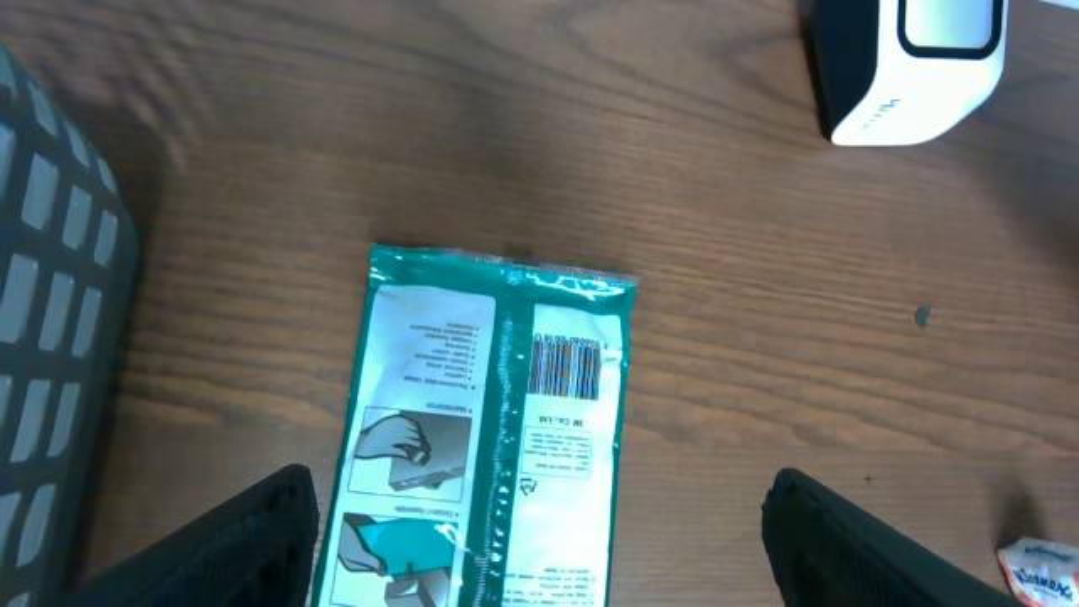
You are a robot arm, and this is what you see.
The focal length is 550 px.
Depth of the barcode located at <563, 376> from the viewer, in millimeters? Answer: 275 millimeters
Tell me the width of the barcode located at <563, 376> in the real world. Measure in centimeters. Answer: 3.4 centimeters
